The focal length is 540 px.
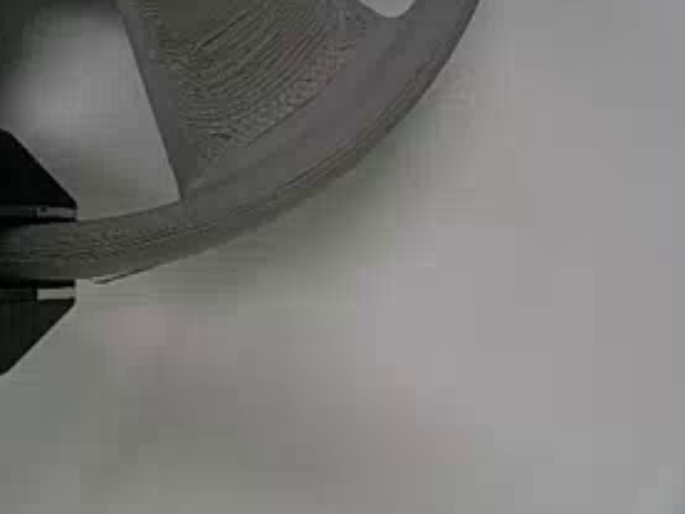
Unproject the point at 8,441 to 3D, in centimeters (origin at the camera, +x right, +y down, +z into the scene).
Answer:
(-12.2, 6.8, 18.3)

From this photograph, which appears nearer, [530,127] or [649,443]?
[530,127]

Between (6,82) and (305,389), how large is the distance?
0.17 metres

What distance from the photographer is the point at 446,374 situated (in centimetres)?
25.1

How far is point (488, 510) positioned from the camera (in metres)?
0.26

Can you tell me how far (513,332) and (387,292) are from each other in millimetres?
69

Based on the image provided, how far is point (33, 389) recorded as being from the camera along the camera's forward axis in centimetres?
18.6

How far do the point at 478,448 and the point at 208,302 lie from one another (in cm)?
14.6

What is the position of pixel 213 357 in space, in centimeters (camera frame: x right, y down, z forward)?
(-5.2, 4.0, 21.0)

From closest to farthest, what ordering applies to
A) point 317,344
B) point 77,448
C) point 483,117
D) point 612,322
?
point 77,448
point 317,344
point 483,117
point 612,322

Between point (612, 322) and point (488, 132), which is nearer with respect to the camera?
point (488, 132)

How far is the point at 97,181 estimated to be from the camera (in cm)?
19.3

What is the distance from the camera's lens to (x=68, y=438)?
191mm

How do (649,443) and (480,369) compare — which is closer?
(480,369)

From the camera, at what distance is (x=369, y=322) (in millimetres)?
235

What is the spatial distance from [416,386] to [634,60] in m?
0.20

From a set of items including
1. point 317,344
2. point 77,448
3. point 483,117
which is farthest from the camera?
point 483,117

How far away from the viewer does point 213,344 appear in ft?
0.69

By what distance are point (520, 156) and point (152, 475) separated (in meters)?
0.21

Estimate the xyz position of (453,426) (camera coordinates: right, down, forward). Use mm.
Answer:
(51, 78, 253)

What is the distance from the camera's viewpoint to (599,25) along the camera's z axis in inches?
10.84

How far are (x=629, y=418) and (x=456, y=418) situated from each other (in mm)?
103

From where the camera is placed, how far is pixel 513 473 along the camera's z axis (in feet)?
0.88
